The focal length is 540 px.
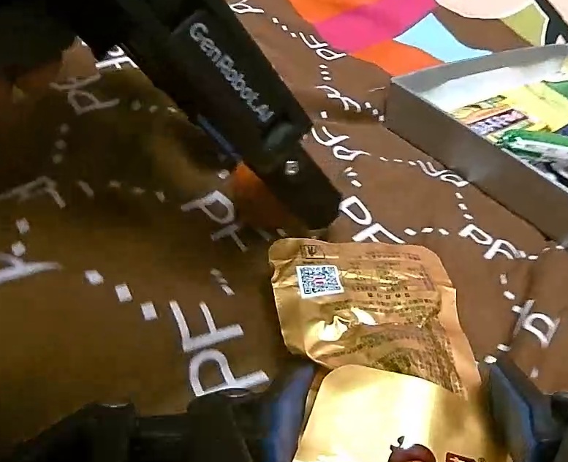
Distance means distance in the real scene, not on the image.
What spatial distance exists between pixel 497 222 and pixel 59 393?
0.244m

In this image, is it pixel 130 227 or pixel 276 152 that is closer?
pixel 276 152

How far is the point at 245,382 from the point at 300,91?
0.216 m

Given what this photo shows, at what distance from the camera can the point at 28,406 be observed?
12.6 cm

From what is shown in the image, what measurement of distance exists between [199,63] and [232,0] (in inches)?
11.40

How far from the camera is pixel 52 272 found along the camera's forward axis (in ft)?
0.524

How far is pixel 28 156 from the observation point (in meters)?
0.207

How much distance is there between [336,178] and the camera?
0.264 m

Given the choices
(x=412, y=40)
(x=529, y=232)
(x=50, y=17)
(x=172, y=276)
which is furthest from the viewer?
(x=412, y=40)

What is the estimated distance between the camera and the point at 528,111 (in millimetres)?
405

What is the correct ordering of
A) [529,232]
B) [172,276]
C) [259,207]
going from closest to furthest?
[172,276]
[259,207]
[529,232]

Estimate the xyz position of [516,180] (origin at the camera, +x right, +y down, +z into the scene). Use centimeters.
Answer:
(13.3, -3.0, 29.4)

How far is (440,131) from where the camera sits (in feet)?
1.081

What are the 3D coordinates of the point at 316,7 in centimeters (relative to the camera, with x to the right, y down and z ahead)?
(2.1, -18.1, 42.0)

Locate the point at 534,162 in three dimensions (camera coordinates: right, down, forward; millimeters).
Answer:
(153, -43, 310)

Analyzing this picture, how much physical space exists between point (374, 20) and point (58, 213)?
35.2cm

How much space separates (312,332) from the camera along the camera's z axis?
5.71 inches

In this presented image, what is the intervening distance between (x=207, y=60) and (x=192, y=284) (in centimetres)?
8.4

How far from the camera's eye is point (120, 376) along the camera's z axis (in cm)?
14.5

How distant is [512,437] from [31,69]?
0.519ft

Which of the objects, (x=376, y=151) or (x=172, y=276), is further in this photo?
(x=376, y=151)

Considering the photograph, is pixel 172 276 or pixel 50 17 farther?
pixel 172 276

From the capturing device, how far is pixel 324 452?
113mm
